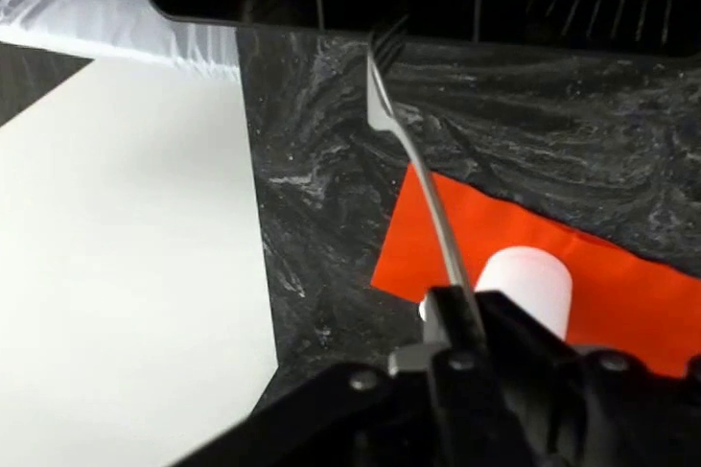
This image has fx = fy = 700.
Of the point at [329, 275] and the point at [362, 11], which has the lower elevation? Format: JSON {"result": "point at [329, 275]"}
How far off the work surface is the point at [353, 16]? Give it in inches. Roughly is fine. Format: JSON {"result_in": 4}
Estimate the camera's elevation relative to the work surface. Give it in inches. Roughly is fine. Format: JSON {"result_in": 16}
